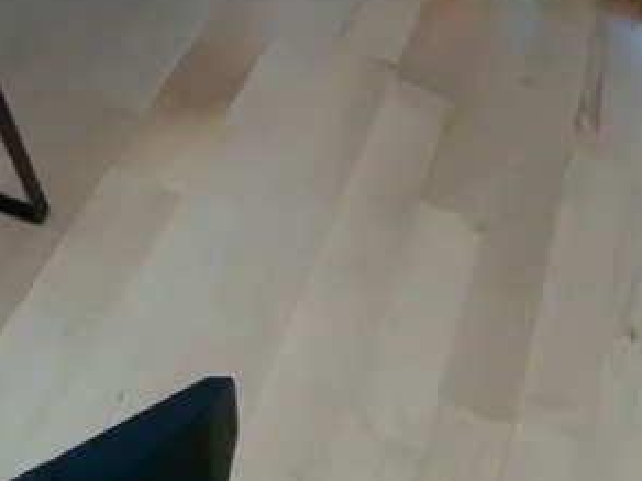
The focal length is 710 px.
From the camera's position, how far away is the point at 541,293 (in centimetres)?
44.2

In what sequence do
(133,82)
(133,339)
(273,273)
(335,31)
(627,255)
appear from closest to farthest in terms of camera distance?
(133,339) < (273,273) < (627,255) < (133,82) < (335,31)

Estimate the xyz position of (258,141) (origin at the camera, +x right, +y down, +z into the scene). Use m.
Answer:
(-0.040, -0.065, 0.482)

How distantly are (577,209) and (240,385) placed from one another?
260 mm

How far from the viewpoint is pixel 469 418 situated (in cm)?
39.3

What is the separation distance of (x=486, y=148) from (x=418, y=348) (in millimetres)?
168

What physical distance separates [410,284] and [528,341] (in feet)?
0.264

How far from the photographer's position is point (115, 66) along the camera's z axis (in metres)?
0.503

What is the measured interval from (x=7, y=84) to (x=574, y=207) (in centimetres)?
38.4

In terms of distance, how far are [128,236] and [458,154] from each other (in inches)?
8.87

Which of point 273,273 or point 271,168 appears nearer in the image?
point 273,273

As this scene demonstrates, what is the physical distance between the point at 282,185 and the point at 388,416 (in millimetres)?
164

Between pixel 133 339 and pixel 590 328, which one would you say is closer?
pixel 133 339

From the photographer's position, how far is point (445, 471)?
0.375 meters

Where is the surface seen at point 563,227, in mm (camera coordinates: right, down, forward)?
(166, -9, 472)

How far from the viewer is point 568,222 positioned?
18.71 inches

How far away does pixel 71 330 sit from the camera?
398mm

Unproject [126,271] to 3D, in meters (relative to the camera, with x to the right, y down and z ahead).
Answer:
(-0.110, 0.018, 0.421)

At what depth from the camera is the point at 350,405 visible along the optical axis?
39.1 centimetres

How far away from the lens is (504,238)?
0.462m

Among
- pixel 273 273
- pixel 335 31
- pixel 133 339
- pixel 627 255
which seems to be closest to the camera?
pixel 133 339

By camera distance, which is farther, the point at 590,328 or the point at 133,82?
the point at 133,82

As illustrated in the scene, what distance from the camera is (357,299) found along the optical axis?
16.80 inches
